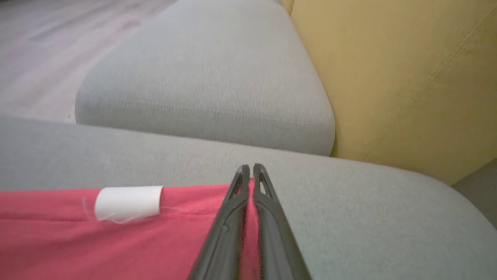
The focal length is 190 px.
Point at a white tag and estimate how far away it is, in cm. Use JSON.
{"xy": [128, 204], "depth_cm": 16.3}
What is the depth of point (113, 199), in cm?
16.4
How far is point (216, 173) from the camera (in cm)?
22.2
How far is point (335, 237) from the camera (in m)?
0.187
